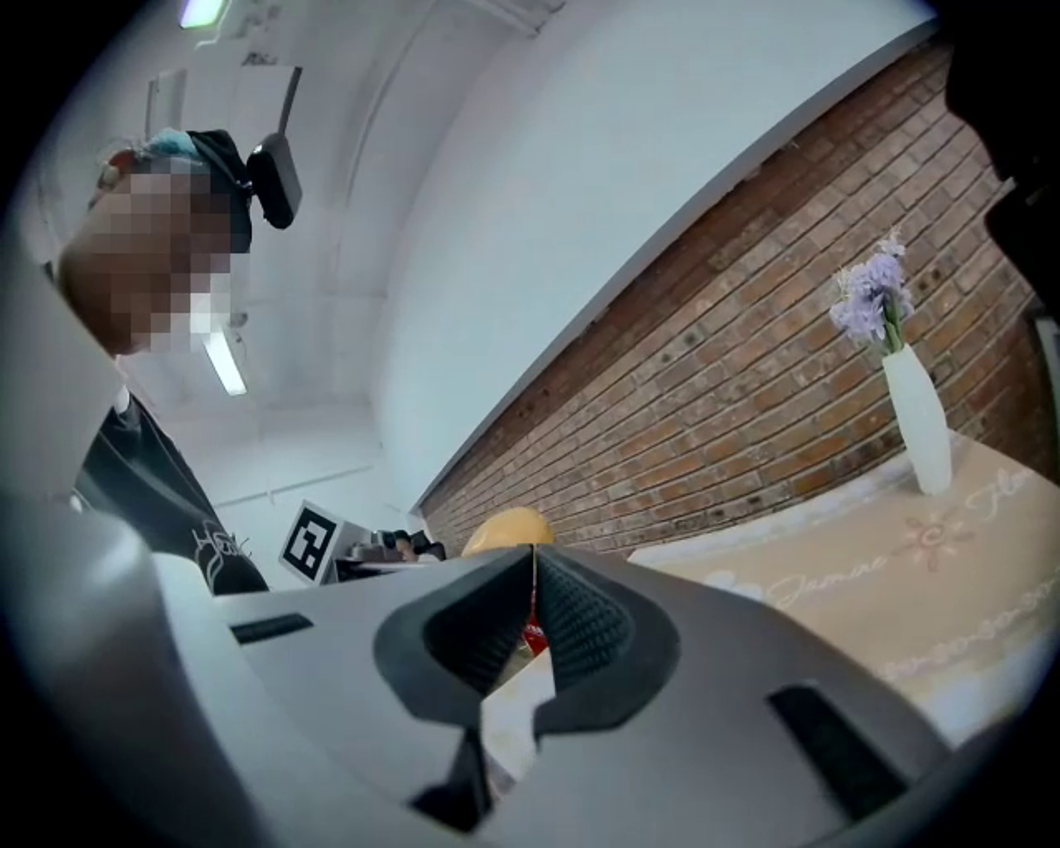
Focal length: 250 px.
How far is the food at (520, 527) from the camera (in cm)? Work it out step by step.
Physical span ≈ 6.3 cm
Endpoints: (473, 534), (548, 523)
Apparent span = √((548 − 473)² + (534 − 523)²) = 76 px
Depth = focal length × physical span ÷ apparent span = 250 × 6.3 ÷ 76 = 20.7 cm
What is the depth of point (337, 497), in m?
2.410
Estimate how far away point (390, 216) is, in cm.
138.6
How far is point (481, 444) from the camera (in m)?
1.458
